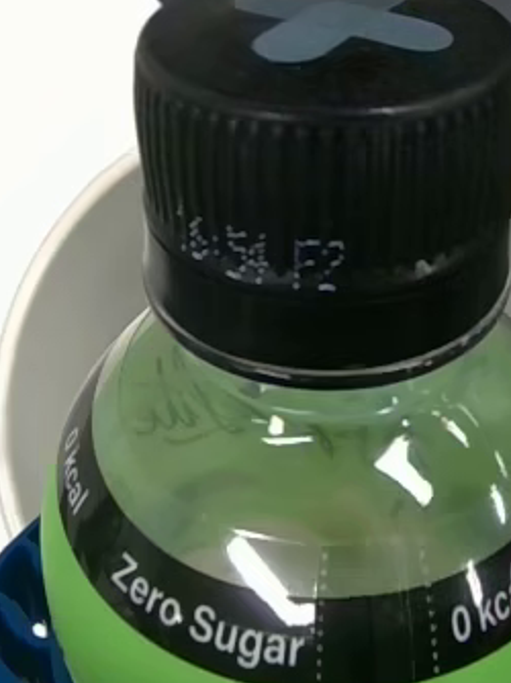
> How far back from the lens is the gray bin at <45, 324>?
The gray bin at <45, 324> sits about 28.8 cm away.
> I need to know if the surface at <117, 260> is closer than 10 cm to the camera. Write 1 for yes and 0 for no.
0
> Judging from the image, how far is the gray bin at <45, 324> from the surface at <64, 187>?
Straight line: 25.9 cm.
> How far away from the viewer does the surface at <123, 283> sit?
The camera is 33.4 cm from the surface at <123, 283>.
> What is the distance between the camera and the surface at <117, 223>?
Estimated at 29.8 cm.
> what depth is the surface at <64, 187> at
Close to 52.4 cm.
